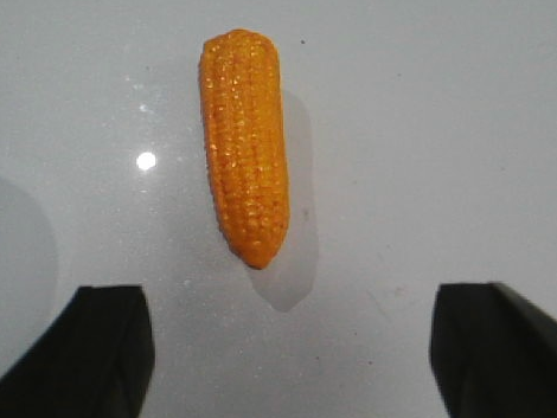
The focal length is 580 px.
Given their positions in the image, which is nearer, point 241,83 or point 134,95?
point 241,83

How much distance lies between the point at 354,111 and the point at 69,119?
0.173m

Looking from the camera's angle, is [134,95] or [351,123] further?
[134,95]

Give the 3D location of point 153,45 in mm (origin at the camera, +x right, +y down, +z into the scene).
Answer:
(-81, -106, 373)

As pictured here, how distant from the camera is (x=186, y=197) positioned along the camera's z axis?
1.070 feet

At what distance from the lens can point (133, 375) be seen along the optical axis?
0.331ft

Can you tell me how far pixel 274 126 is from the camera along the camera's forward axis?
0.299 meters

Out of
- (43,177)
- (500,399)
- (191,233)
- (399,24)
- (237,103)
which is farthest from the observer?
(399,24)

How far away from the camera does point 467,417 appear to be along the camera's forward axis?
9.6cm

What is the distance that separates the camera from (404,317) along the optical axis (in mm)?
289

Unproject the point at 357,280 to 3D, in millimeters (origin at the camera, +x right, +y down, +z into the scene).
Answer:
(40, 36, 299)

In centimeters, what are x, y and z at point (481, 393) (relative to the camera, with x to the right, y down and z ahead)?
(3.0, 2.7, 8.8)

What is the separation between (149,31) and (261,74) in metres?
0.115

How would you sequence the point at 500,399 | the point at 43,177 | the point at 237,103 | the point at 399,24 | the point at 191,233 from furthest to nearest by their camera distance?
the point at 399,24 → the point at 43,177 → the point at 191,233 → the point at 237,103 → the point at 500,399

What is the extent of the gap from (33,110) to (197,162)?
11.3cm

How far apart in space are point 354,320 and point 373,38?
0.578ft

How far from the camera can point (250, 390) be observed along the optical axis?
0.282 m

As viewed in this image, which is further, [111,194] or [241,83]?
[111,194]

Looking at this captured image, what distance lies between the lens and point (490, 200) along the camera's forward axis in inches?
12.18

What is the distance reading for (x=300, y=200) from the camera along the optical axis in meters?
0.319

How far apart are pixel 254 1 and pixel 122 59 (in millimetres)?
94

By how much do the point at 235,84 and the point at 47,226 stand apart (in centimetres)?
13.2

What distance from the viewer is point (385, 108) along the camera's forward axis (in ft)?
1.109
